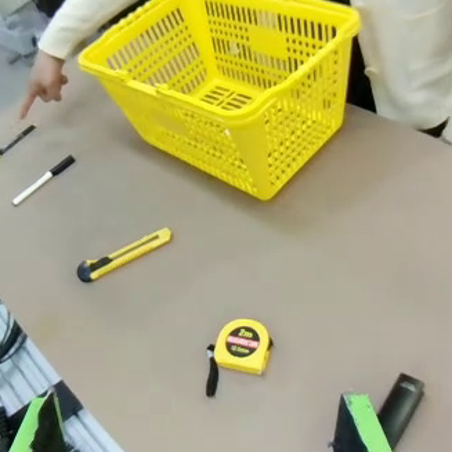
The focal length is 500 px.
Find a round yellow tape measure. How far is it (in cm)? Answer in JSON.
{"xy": [243, 342], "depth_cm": 54.7}
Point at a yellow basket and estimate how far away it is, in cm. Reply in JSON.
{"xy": [226, 75], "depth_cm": 86.0}
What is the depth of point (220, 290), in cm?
62.3
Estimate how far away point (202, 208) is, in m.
0.71
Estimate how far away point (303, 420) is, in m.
0.49
